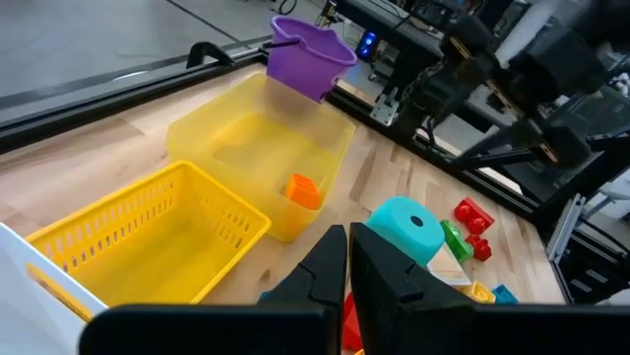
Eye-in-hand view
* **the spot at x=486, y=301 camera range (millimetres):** 410
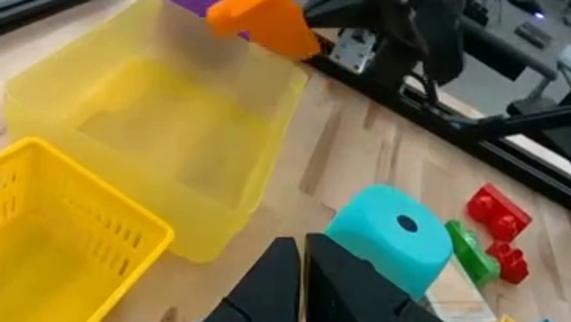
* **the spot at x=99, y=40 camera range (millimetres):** 438
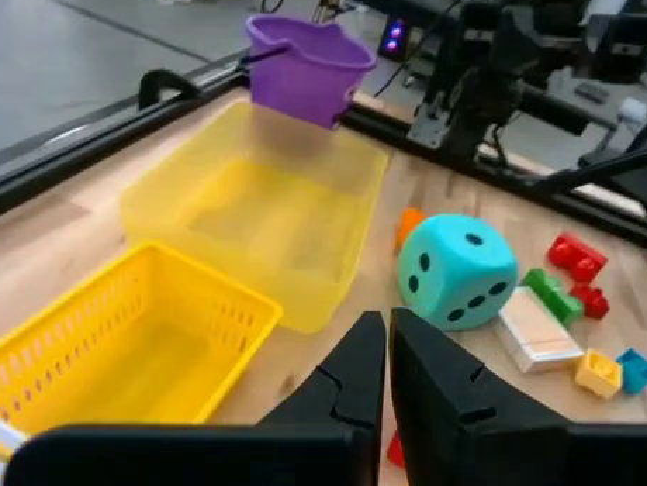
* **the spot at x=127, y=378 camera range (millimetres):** 307
